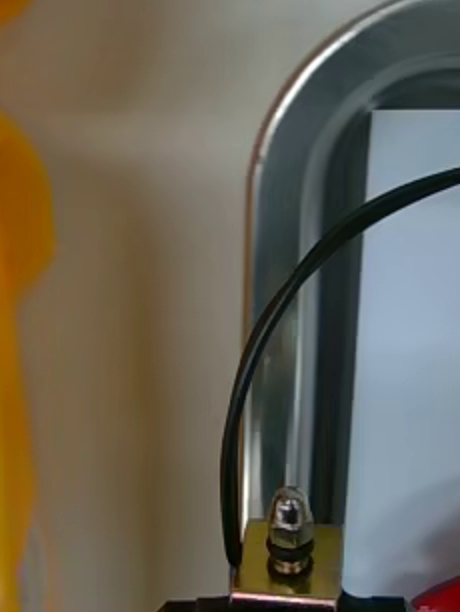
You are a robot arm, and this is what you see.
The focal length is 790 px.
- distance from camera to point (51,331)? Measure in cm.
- 19.0 centimetres
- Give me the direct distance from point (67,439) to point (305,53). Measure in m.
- 0.110 metres
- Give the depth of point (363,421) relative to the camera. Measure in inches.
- 7.6 inches
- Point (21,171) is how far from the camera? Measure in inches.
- 6.5 inches
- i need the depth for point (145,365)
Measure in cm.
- 19.3 centimetres
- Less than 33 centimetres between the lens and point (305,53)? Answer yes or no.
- yes
